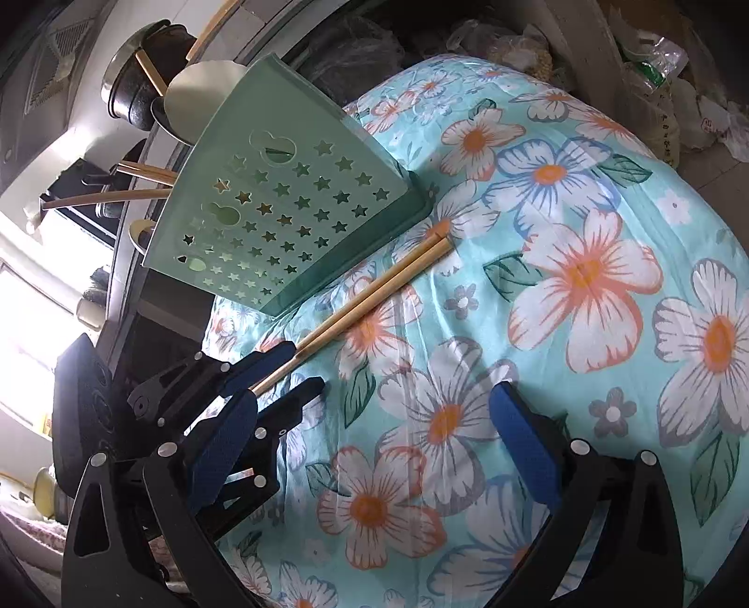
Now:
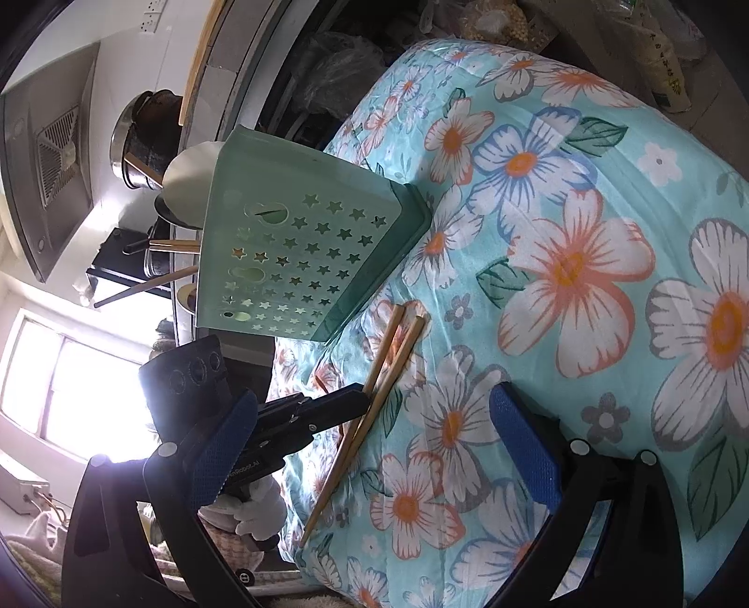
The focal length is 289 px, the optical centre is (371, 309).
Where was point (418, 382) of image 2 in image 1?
[400, 369]
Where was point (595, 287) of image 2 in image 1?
[609, 292]
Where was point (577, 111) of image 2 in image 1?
[609, 147]
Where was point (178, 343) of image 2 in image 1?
[110, 295]
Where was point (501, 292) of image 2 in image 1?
[510, 286]
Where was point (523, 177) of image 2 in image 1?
[549, 186]
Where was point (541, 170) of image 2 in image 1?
[570, 184]
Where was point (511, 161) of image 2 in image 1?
[540, 169]
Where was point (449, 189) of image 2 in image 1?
[462, 183]
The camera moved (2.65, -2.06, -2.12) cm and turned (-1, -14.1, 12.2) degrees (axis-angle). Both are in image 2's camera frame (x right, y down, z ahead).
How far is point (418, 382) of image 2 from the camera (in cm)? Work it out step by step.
Match in image 1: (400, 369)
Lens distortion: small
Corrected for the turn = (400, 369) rotated by (1, 14.1, -12.2) degrees = (487, 352)
Shift in x = 487 - 418 = 69 px
Pixels from centre = 487 - 371 = 116 px
Depth = (focal length · move right - pixels from centre · move ahead) / shift = (289 · 2.65 - 116 · (-2.12)) / 69 = (765.85 - (-245.92)) / 69 = 1011.77 / 69 = 14.7 cm
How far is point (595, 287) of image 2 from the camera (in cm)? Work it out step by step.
Match in image 1: (609, 292)
Lens distortion: too large to triangulate
Depth ≈ 7.8 cm
